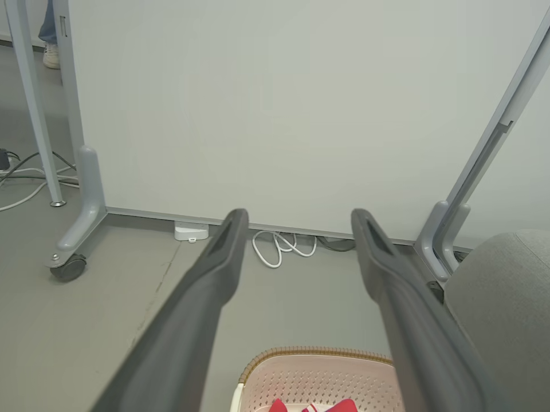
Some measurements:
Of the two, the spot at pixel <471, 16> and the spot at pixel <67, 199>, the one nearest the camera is the spot at pixel <471, 16>.
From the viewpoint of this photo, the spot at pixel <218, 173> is 0.720 m away.
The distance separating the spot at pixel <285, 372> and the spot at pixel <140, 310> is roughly 0.349 m.
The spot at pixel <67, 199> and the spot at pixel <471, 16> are 1.158 m apart.
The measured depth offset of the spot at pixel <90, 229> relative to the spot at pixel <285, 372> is 0.269 m.
